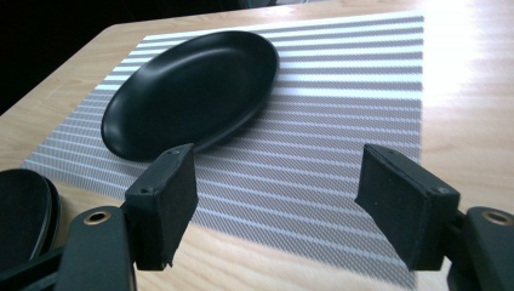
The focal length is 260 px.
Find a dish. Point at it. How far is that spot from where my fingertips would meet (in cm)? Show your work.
Where the fingertips would meet: pixel (277, 160), depth ~ 11.2 cm
Dish: pixel (196, 91), depth ~ 31.6 cm
Forward = object depth - fingertip depth = 31.6 - 11.2 = 20.4 cm
Right of the fingertips ~ -8.0 cm
Down from the fingertips ~ -7.1 cm
Straight-line distance = sqrt(forward**2 + right**2 + down**2) = sqrt(20.4**2 + (-8.0)**2 + (-7.1)**2) = 23.0 cm
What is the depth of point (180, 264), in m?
0.195
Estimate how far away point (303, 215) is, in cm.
19.1
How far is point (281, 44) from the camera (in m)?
0.340
